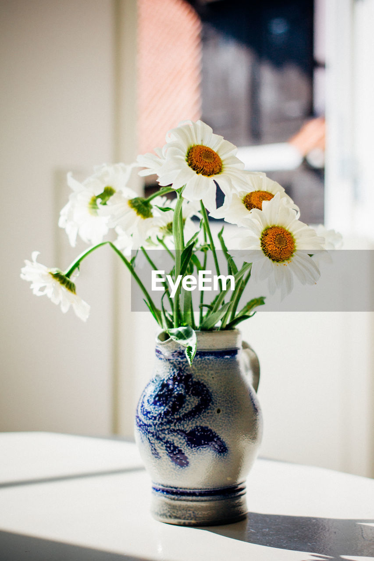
grip width for the blue and gray vase at (201, 429): 10 centimetres
the vase neck longest visible dimension: 7 centimetres
the blue and gray vase at (201, 429) vs the vase base (larger): the blue and gray vase
sensor-to-vase base distance: 67 centimetres
the blue and gray vase at (201, 429) distance from viewpoint: 66 centimetres
